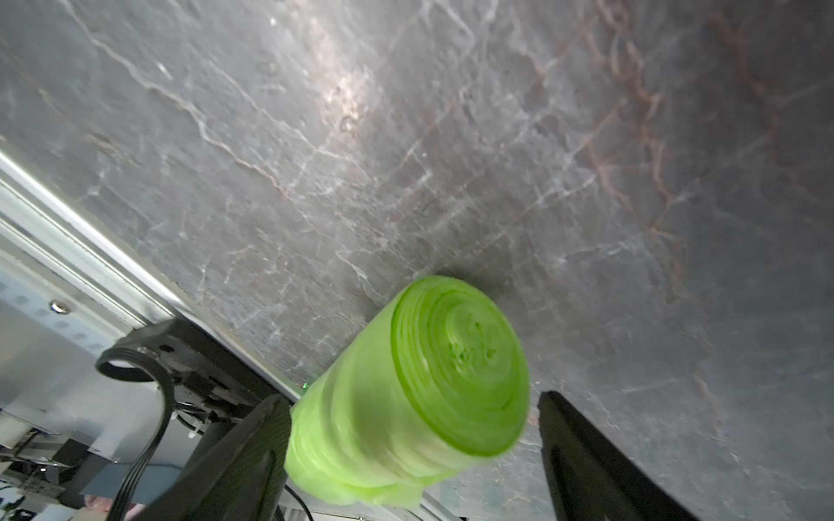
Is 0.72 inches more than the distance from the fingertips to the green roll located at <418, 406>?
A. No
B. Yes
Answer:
A. No
